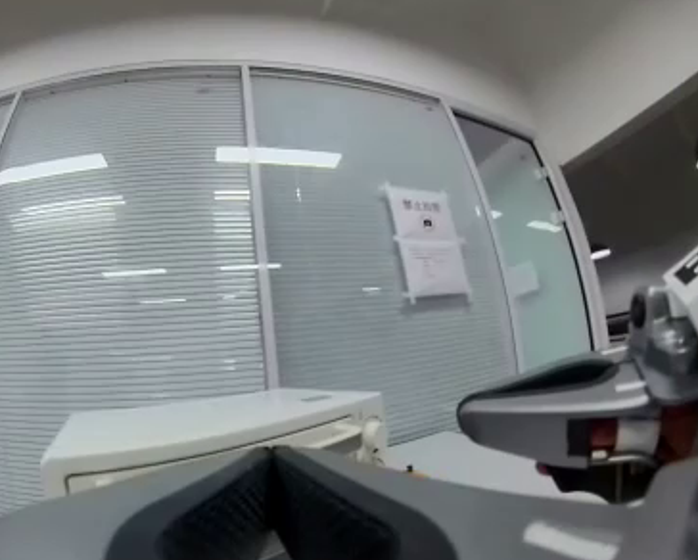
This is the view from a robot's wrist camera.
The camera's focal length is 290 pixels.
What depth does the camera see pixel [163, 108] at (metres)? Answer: 0.907
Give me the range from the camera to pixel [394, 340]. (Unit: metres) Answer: 1.010
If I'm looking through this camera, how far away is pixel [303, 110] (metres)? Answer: 1.159
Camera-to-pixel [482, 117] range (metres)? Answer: 1.748
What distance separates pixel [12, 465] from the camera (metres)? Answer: 0.362
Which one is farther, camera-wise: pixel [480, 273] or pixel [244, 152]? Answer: pixel [480, 273]
